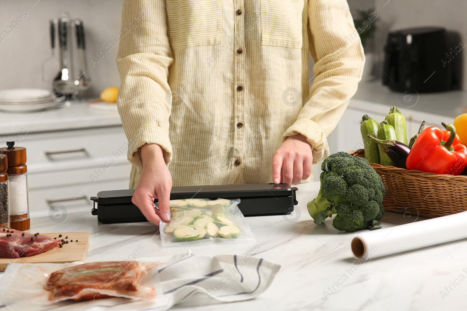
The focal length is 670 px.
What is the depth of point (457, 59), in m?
2.406
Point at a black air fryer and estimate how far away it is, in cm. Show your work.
Position in the image: (420, 59)
Edges: (384, 65), (460, 55)
Size in the image = √((460 - 384)² + (65 - 55)²) = 77 px
Physical size ≈ 27.5 cm
Depth = focal length · physical size / size in the image = 670 · 27.5 / 77 = 239.3 cm
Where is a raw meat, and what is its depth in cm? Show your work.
Position in the image: (94, 280)
Edges: (45, 286), (144, 273)
Size in the image = √((144 - 45)² + (286 - 273)²) = 100 px
Physical size ≈ 14.1 cm
Depth = focal length · physical size / size in the image = 670 · 14.1 / 100 = 94.5 cm
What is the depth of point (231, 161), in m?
1.486
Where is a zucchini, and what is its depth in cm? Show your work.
Position in the image: (369, 142)
Edges: (366, 114), (373, 163)
Size in the image = √((373 - 366)² + (163 - 114)²) = 49 px
Physical size ≈ 9.5 cm
Depth = focal length · physical size / size in the image = 670 · 9.5 / 49 = 129.9 cm
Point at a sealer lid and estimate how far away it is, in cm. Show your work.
Position in the image: (203, 192)
Edges: (95, 198), (296, 188)
Size in the image = √((296 - 95)² + (198 - 188)²) = 201 px
Physical size ≈ 37.1 cm
Depth = focal length · physical size / size in the image = 670 · 37.1 / 201 = 123.7 cm
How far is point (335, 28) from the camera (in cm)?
142.3
